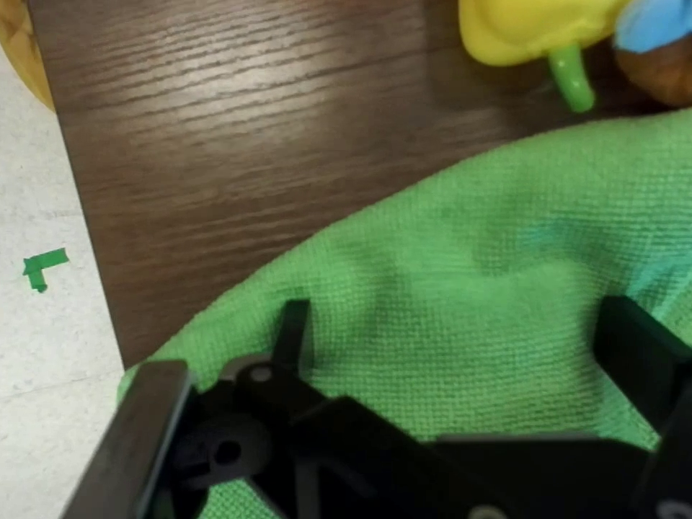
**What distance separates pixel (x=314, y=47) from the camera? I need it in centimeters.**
16.0 centimeters from the camera.

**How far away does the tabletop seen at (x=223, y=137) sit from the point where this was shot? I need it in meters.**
Looks like 0.164 meters.

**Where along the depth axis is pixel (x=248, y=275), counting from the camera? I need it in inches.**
The camera is 6.6 inches from pixel (x=248, y=275).

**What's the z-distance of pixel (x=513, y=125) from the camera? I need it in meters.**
0.159 meters.

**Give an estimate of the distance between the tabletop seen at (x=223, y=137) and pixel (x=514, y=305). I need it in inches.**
Roughly 3.9 inches.

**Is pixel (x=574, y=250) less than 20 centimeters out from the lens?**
yes

